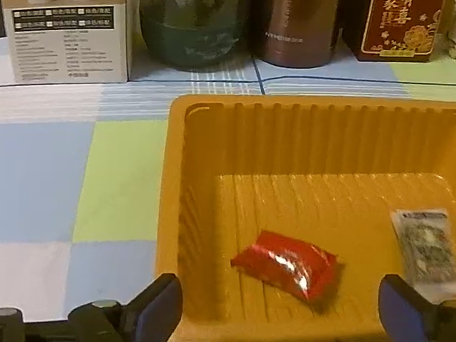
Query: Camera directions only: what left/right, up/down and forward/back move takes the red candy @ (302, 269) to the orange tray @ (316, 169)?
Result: 17 millimeters to the right, 65 millimeters up, 107 millimeters forward.
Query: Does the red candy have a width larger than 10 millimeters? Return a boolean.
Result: True
